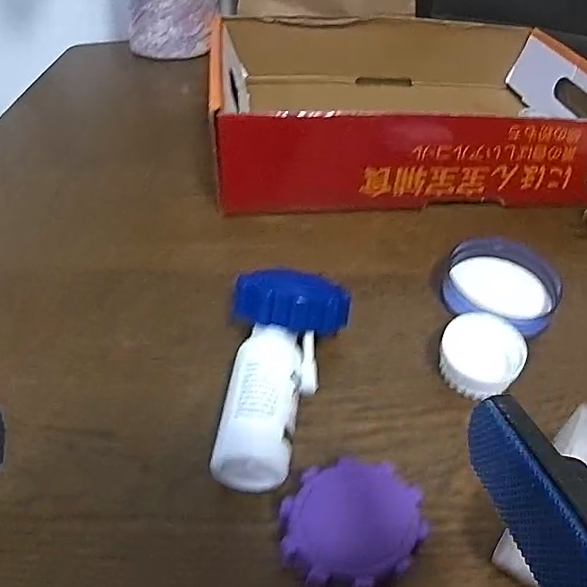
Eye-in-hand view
The width of the white bottle at (275, 369) is 2.8 cm.
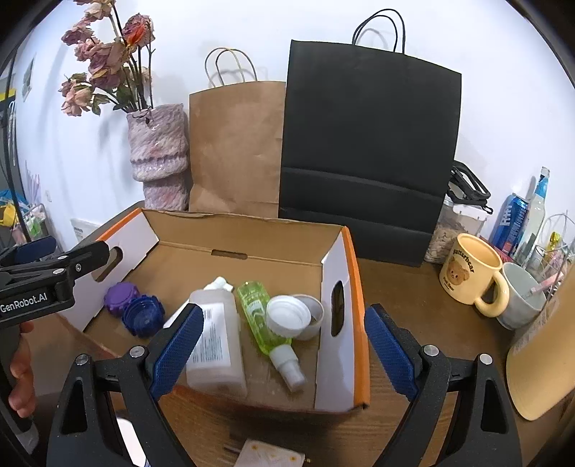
The width of the white round lid at (288, 315) is 4.1 cm.
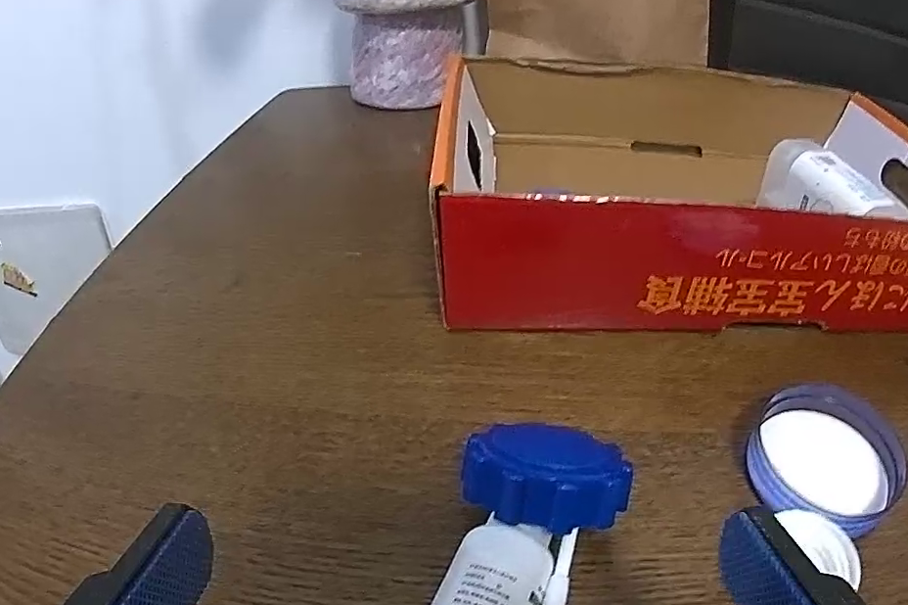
The width of the blue cap at (529, 473) is 5.0 cm.
